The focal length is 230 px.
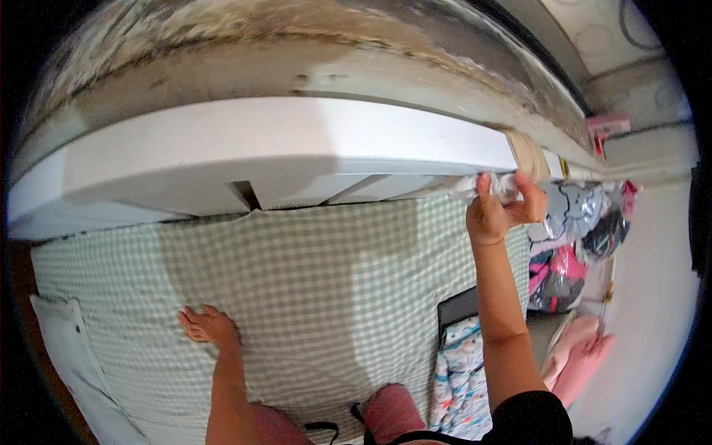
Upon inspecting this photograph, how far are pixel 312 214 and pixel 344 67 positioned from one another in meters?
0.381

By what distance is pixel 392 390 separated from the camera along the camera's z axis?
569 millimetres

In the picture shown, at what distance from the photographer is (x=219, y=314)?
437 mm

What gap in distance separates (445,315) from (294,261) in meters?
0.476

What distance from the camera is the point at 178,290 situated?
38.8 centimetres

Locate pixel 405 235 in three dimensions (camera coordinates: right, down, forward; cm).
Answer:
(12.3, 3.9, 57.3)

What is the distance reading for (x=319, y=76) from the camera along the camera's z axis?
13.2cm

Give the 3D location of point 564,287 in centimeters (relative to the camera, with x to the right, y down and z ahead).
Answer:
(104.4, 34.3, 75.5)

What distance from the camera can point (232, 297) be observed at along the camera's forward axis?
17.49 inches

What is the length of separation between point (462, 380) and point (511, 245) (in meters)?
0.539

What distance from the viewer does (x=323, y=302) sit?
503 millimetres

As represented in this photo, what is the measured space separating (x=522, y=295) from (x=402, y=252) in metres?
0.695

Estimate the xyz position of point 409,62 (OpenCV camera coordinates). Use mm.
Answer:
(34, -102, 120)

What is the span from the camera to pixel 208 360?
15.58 inches

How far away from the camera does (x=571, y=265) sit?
0.732 m

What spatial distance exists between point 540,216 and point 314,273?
44.7 cm

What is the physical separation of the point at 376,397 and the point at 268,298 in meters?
0.474

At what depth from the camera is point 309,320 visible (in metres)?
0.492

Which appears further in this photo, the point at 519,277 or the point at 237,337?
the point at 519,277
